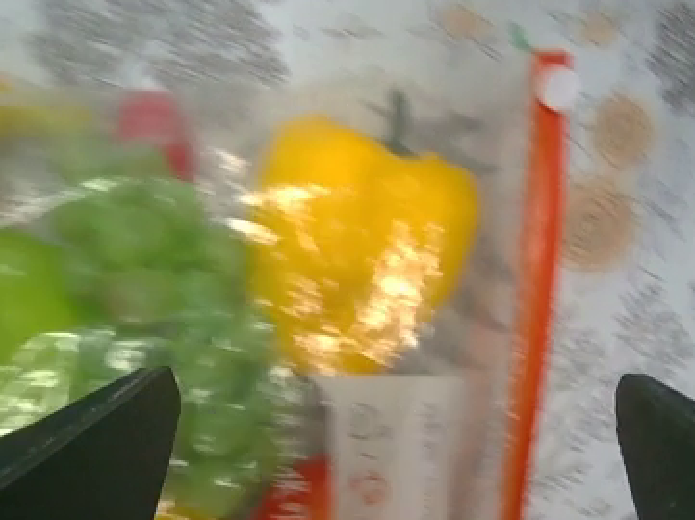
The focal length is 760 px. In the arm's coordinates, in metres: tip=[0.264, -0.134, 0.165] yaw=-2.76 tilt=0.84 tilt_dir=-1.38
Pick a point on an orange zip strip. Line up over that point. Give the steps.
Orange zip strip: at (541, 214)
Spot straight below the gripper: (342, 341)
Offset right in the image ≈ 0.091 m
Offset up in the image ≈ 0.043 m
Image right, in the arm's axes = (cos(yaw), sin(yaw)) = (cos(-2.76), sin(-2.76)) = (-0.928, -0.372)
Image up, in the arm's axes = (-sin(yaw), cos(yaw)) = (0.372, -0.928)
Move = offset right × image right + offset up × image up = 0.091 × (-0.928, -0.372) + 0.043 × (0.372, -0.928) = (-0.068, -0.074) m
Target = tip + move = (0.264, -0.134) + (-0.068, -0.074) = (0.196, -0.208) m
Distance to move = √((-0.068)² + (-0.074)²) = 0.100 m
Lined up before moving (within 0.02 m)? 0.100 ≥ 0.02, so no
